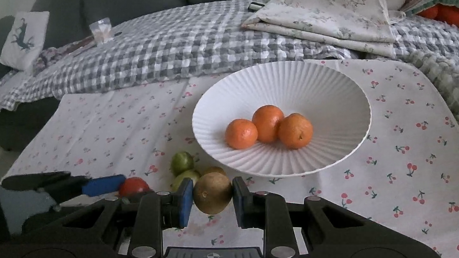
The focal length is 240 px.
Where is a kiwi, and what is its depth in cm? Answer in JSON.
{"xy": [212, 193], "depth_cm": 12.7}
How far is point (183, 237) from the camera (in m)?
0.212
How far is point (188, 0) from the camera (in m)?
0.891
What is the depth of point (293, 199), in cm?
21.6
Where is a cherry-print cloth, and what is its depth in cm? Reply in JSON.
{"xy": [405, 179], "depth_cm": 18.3}
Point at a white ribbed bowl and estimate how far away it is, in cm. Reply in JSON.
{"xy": [317, 91], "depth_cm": 30.3}
